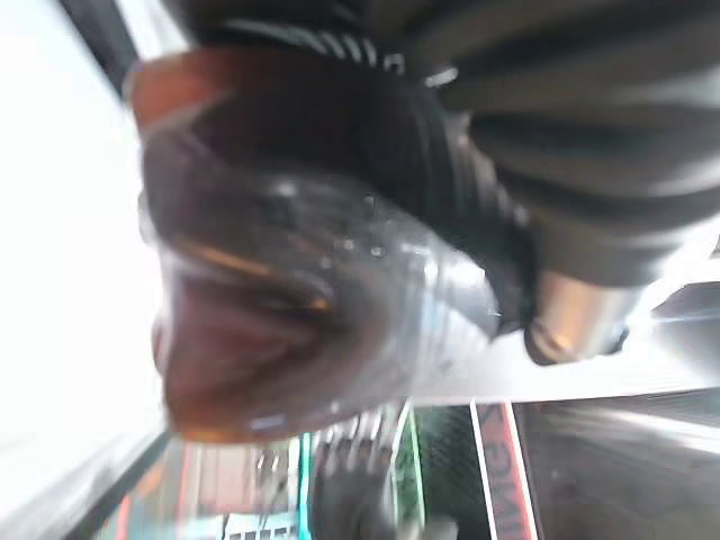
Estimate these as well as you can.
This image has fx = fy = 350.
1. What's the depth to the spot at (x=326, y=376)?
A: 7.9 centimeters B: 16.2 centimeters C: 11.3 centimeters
A
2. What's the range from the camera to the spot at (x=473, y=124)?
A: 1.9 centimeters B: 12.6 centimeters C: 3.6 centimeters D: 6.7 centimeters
D
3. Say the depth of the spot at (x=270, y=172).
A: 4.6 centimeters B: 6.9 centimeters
B
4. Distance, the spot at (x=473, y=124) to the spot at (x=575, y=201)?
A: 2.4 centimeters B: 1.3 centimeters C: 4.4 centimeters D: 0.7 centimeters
A
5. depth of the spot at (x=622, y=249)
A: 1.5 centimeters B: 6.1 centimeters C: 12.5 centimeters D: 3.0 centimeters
B
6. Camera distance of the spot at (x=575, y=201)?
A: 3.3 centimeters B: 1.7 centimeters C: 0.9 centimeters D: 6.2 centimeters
D
